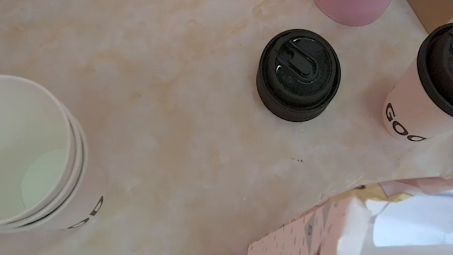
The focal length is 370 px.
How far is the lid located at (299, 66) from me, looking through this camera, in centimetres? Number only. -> 37.9
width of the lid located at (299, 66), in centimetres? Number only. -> 8.6
